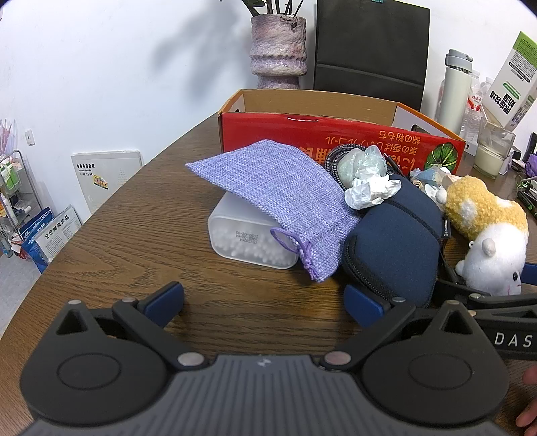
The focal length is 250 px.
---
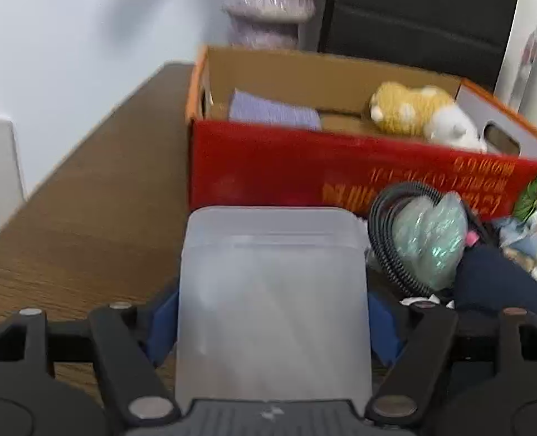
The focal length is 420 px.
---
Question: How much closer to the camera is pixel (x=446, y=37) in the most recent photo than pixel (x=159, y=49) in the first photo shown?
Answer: 74 millimetres

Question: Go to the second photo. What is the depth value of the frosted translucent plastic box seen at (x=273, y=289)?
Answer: 124 millimetres

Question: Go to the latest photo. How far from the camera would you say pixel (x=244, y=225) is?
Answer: 133 millimetres

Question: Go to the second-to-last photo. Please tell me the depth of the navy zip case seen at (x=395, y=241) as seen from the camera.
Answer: 145 millimetres

